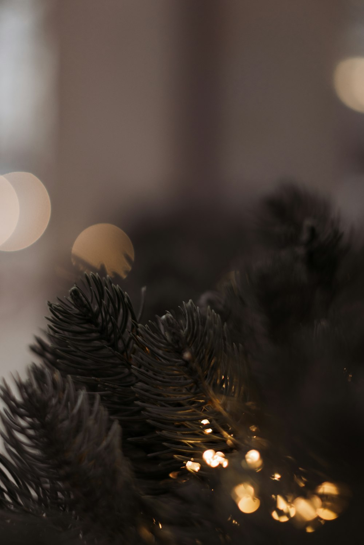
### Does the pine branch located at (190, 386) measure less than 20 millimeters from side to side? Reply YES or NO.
NO.

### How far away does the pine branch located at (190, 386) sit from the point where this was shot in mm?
284

